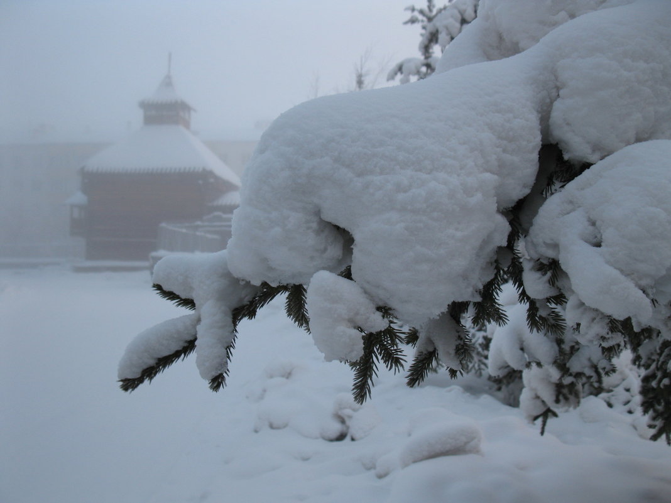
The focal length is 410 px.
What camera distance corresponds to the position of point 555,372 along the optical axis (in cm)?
279

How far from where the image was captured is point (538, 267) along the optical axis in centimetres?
123

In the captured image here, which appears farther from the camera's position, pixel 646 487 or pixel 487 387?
pixel 487 387

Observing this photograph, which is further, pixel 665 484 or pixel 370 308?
pixel 665 484

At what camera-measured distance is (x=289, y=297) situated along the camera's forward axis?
1.39 metres

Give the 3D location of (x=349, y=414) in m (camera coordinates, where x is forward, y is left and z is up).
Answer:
(4.18, -0.14, -1.66)

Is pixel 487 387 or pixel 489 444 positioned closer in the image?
pixel 489 444

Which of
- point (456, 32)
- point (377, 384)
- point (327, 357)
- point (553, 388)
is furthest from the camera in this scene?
point (377, 384)

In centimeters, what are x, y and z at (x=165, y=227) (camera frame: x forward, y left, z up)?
(1561, 645, 93)

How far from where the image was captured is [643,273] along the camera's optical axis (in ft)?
3.29

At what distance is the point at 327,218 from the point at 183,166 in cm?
2040

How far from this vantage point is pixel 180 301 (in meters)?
1.35

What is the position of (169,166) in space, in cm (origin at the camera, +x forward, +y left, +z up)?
(1986, 799, 412)

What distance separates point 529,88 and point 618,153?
337mm

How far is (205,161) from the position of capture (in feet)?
66.2

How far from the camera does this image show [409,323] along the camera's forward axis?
1144 millimetres

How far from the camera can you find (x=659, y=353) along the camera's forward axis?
2287 millimetres

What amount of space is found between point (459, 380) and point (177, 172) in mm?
17923

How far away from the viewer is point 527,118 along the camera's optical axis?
1249 mm

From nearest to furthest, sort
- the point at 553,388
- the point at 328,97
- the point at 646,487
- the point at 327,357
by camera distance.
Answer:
the point at 327,357, the point at 328,97, the point at 646,487, the point at 553,388

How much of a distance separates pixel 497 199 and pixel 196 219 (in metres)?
19.8

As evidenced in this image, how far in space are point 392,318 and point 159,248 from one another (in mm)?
17019

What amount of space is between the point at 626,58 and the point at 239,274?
1373mm
